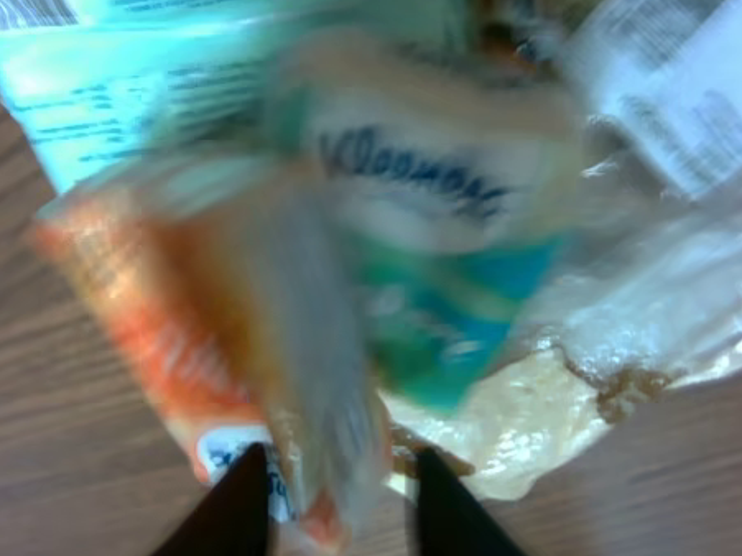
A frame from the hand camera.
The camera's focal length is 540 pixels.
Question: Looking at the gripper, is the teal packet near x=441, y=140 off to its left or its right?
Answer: Right.

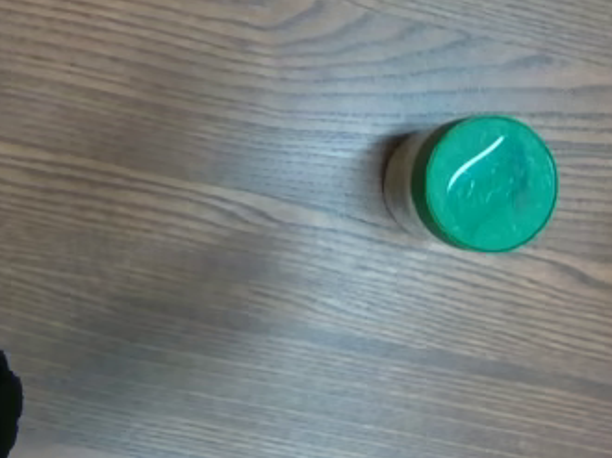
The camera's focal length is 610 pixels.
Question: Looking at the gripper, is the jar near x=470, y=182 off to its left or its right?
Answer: Right.

